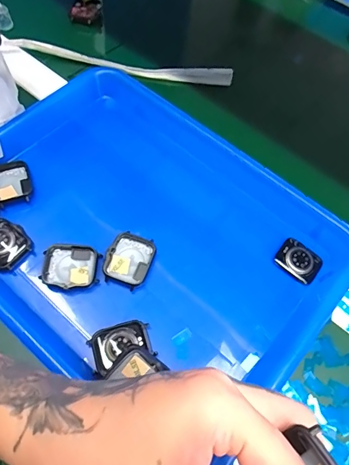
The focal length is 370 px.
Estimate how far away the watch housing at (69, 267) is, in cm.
31.1
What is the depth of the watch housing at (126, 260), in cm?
31.8
